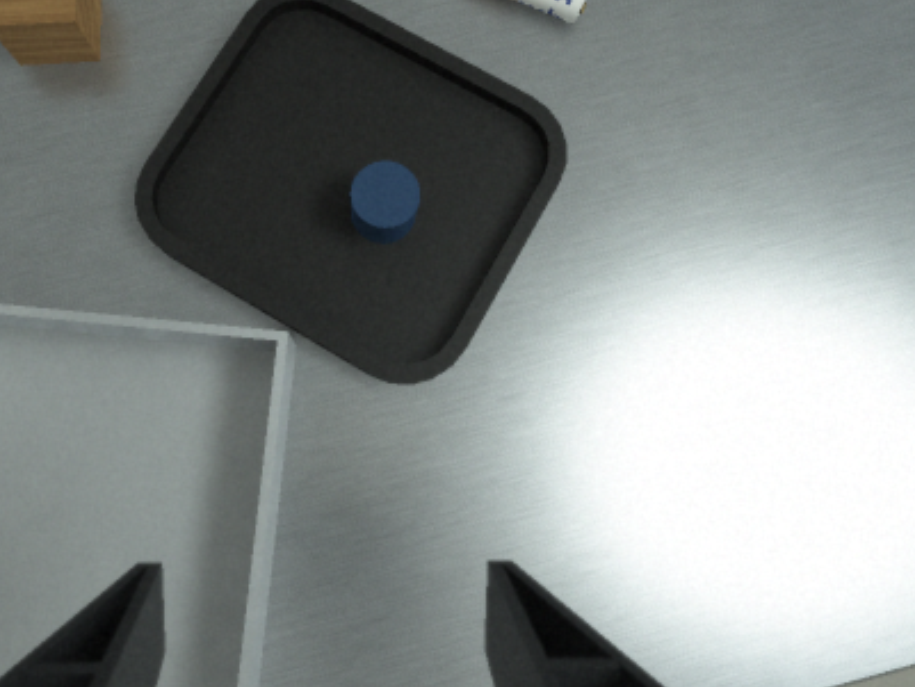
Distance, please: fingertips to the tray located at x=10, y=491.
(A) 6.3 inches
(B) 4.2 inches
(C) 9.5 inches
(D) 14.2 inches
C
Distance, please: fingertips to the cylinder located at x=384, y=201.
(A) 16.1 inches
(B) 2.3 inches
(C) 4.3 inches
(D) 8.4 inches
D
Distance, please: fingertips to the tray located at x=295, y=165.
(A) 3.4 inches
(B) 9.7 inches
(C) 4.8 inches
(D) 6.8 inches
B
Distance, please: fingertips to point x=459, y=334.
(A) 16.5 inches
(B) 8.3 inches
B
